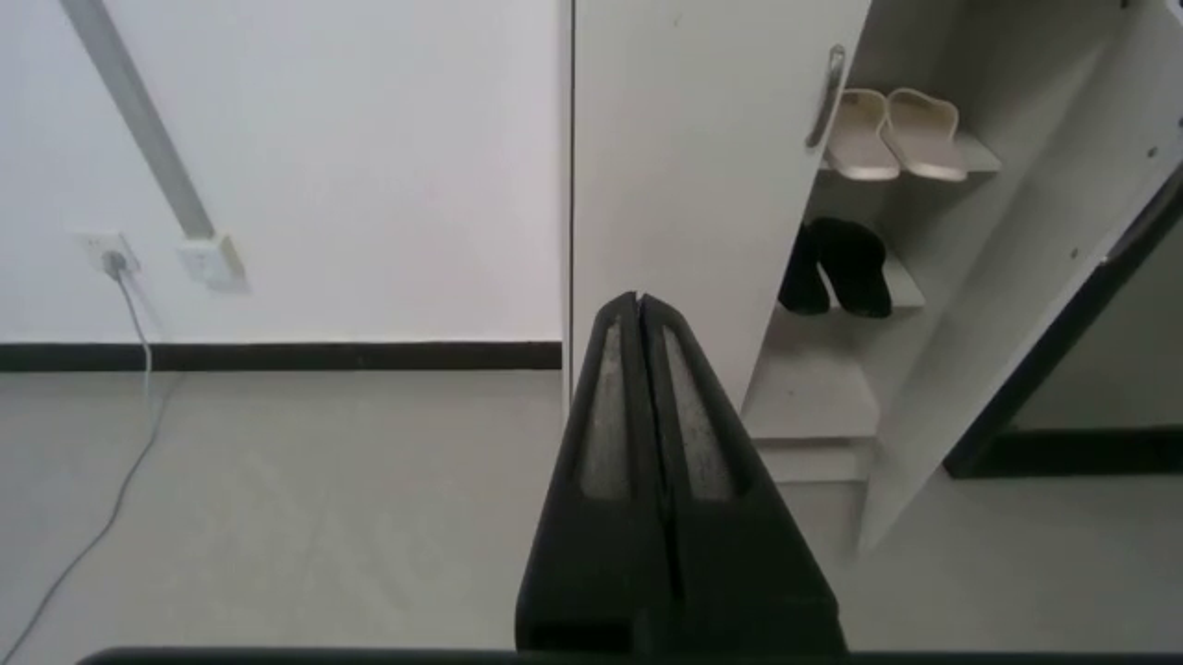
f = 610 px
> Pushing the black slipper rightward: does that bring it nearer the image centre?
No.
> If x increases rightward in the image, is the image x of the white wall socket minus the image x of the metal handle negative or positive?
Negative.
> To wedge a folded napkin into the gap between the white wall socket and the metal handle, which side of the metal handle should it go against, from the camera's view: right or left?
Left.
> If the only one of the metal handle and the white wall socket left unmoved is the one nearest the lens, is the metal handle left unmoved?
Yes.
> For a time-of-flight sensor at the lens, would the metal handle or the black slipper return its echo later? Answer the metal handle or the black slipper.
The black slipper.
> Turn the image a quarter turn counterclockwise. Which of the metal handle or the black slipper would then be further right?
The black slipper.
